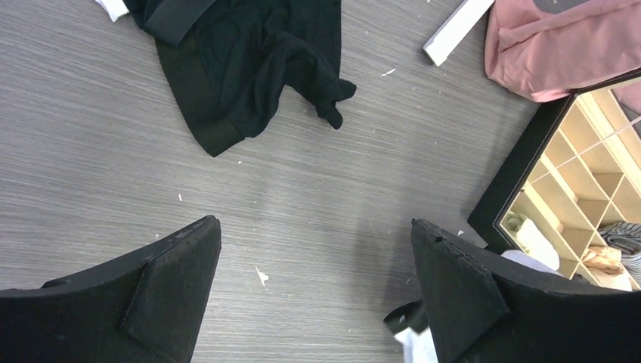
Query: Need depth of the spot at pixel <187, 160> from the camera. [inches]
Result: 13.0
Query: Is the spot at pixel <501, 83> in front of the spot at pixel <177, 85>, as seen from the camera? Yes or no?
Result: No
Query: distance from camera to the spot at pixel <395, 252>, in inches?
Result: 16.5
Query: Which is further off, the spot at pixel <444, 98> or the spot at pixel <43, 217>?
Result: spot at pixel <444, 98>
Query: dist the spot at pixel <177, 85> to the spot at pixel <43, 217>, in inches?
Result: 6.6
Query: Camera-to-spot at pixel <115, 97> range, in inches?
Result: 12.1
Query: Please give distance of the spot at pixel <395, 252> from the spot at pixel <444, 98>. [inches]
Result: 8.7
